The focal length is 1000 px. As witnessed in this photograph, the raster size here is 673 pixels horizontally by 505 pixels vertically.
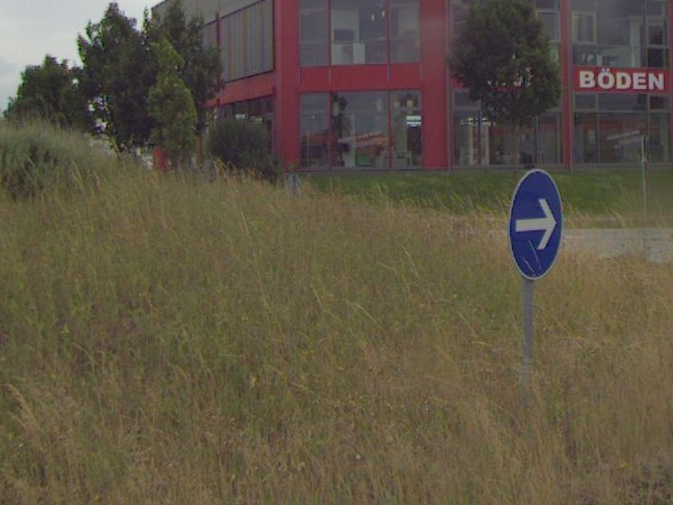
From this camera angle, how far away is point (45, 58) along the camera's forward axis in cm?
5749

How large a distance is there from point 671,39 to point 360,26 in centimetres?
1649

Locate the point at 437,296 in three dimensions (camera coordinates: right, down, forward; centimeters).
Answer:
(79, 32, 797)

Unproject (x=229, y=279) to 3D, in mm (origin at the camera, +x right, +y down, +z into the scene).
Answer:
(-766, 176, 7220)

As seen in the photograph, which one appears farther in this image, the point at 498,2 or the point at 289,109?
the point at 289,109

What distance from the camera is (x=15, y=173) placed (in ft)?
35.2

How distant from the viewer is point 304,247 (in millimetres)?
8370

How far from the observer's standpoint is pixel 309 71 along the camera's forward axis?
45.2m

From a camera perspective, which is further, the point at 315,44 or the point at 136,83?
the point at 315,44

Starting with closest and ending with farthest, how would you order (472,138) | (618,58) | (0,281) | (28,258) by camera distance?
(0,281)
(28,258)
(472,138)
(618,58)

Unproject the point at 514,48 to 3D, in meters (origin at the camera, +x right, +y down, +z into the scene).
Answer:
(6.66, -7.34, 36.83)

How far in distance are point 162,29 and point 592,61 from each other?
20.9m

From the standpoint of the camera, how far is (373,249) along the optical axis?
30.9 feet

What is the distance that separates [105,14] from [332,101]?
1187 cm

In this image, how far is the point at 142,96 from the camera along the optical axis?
39158 mm

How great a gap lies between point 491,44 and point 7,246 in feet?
105

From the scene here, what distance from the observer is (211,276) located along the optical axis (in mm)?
6799

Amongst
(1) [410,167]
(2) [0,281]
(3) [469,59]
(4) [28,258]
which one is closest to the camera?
(2) [0,281]

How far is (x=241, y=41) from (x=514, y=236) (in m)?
45.2

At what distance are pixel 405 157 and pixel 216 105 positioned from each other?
8848 mm

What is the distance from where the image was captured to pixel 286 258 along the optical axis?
26.4ft

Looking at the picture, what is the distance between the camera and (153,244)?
24.9ft
